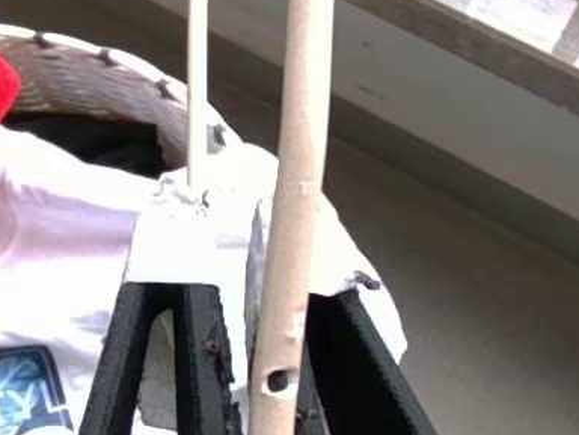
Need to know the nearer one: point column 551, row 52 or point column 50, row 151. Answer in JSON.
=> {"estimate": "point column 50, row 151"}
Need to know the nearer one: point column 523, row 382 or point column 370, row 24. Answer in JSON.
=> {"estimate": "point column 370, row 24"}
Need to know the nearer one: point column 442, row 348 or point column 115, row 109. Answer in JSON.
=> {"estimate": "point column 115, row 109"}
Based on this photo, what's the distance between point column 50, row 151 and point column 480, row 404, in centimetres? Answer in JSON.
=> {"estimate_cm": 44.4}
